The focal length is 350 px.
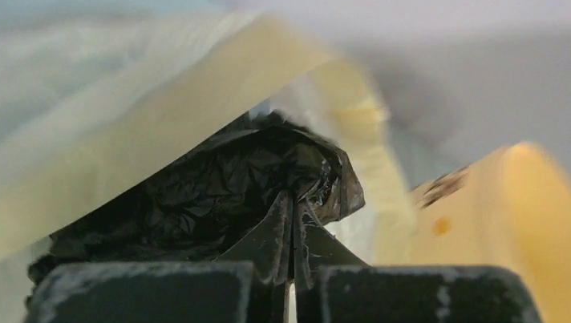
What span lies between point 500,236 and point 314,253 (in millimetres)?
270

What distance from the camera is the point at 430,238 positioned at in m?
0.346

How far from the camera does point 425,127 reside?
2.279 feet

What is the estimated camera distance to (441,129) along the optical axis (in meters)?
0.692

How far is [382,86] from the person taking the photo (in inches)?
24.80

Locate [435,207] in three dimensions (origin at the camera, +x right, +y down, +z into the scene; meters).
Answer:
(0.159, 0.049, 0.359)

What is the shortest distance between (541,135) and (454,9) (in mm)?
354

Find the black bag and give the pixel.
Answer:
(213, 188)

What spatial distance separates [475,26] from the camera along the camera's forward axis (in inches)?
19.75

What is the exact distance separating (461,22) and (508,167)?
0.946ft

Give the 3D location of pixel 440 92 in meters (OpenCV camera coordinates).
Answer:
(0.284, -0.126, 0.617)

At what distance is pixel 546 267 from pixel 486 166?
0.200m

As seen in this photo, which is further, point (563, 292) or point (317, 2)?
point (317, 2)

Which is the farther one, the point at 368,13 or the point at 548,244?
the point at 368,13

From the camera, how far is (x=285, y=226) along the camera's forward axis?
0.105 metres

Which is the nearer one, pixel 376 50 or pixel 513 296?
pixel 513 296

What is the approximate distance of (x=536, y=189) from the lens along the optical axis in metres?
0.416

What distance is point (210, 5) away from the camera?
51.0cm
